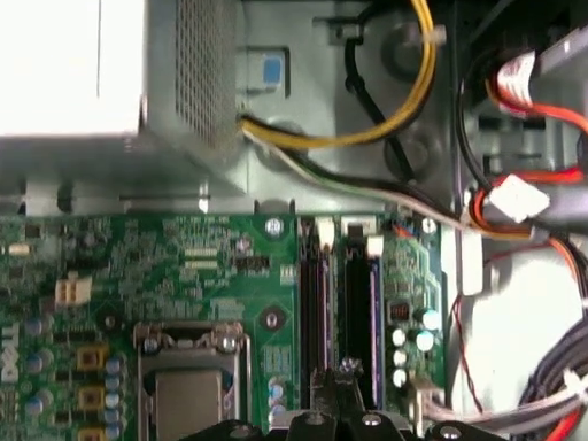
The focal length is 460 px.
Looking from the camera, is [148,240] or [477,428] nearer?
[477,428]

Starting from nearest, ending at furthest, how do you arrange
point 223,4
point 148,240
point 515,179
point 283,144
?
point 515,179 < point 223,4 < point 283,144 < point 148,240

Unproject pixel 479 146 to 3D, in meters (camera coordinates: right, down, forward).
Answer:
(0.091, -0.036, 0.219)

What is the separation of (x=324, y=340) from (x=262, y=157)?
0.302 ft

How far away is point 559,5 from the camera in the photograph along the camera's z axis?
143mm

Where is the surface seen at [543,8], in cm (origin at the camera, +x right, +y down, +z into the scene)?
(8.6, -7.3, 15.2)

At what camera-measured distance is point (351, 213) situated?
21.6cm

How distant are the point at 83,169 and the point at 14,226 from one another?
125 mm

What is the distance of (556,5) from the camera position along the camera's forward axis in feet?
0.48

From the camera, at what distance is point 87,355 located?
20.9cm

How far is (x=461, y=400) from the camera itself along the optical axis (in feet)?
0.73

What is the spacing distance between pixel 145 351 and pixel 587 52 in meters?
0.21

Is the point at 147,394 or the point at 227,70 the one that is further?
the point at 147,394

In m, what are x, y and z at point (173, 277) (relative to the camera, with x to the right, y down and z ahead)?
(-0.056, 0.026, 0.214)

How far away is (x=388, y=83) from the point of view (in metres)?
0.23

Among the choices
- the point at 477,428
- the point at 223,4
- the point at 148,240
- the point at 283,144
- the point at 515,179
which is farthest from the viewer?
the point at 148,240

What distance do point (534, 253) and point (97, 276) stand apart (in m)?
0.21

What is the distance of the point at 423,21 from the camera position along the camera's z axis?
15.0 centimetres

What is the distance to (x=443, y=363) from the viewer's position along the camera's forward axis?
21.3 cm

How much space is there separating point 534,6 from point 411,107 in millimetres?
56

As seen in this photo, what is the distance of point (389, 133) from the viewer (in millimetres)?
181

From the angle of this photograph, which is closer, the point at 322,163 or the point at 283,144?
the point at 283,144

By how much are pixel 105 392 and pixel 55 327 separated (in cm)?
3.8
